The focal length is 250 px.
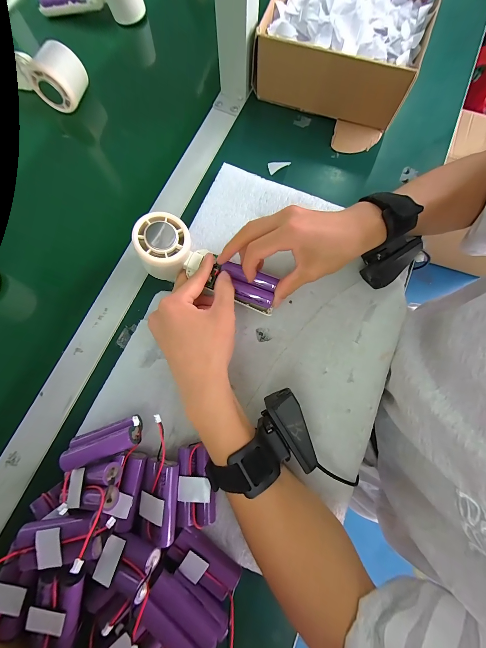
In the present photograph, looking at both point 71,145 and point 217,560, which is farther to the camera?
point 71,145

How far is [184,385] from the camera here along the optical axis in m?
0.222

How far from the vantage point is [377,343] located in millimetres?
287

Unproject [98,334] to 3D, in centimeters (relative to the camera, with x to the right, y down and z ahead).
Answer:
(-16.9, 1.2, 29.6)

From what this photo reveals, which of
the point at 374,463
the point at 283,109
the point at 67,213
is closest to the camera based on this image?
the point at 374,463

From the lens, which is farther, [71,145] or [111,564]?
[71,145]

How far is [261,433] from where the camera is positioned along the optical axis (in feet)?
0.731

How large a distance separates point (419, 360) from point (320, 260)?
152mm

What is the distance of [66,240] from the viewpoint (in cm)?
45.8

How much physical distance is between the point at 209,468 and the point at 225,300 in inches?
5.77

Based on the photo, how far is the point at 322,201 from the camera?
1.060ft

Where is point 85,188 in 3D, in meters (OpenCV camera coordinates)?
(-0.277, -0.238, 0.444)

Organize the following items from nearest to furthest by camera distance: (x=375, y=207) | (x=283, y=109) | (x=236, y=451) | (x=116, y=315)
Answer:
(x=236, y=451)
(x=375, y=207)
(x=116, y=315)
(x=283, y=109)

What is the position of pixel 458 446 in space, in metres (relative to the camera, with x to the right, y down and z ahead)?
(0.150, 0.085, 0.175)

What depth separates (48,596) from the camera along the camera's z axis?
0.216 metres

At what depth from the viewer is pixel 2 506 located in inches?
9.95

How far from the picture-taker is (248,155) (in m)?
0.355

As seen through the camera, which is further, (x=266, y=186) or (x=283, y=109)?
(x=283, y=109)

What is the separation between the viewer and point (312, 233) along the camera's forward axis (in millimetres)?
227

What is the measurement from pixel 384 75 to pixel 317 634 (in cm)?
54.5

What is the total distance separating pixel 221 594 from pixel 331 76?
1.884 ft

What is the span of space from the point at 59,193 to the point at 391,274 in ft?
1.723

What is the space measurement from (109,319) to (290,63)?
1.269ft
